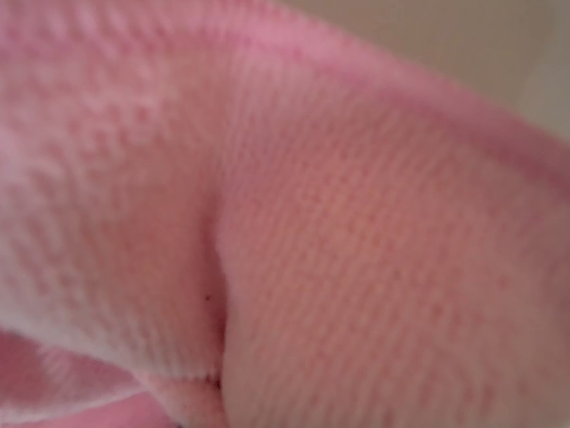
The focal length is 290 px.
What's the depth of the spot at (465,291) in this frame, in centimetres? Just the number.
9.1
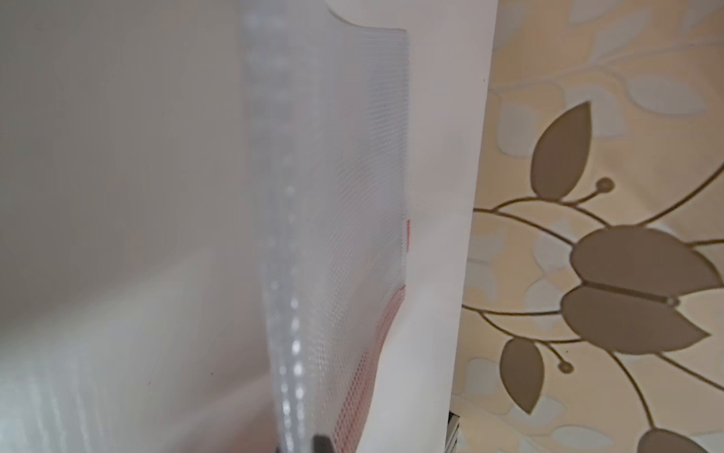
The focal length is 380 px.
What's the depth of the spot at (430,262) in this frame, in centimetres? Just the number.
35.9
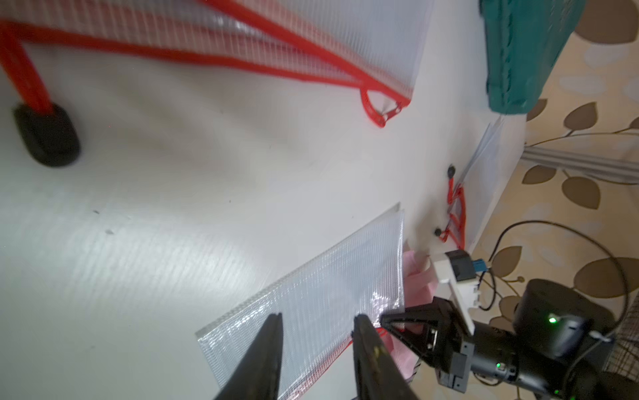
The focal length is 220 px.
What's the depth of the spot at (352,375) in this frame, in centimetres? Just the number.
37.4
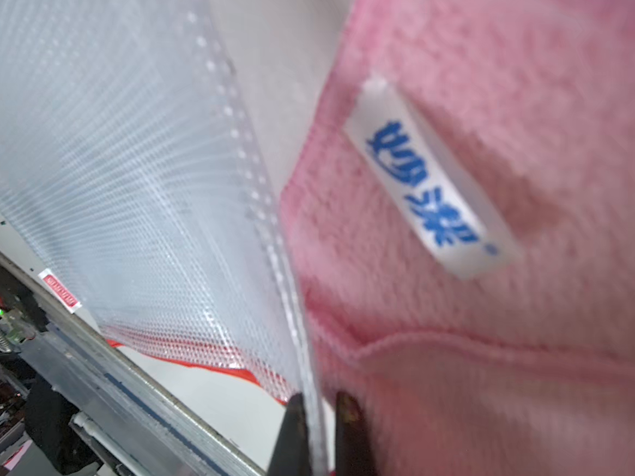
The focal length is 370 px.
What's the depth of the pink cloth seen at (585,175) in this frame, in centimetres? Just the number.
4.3
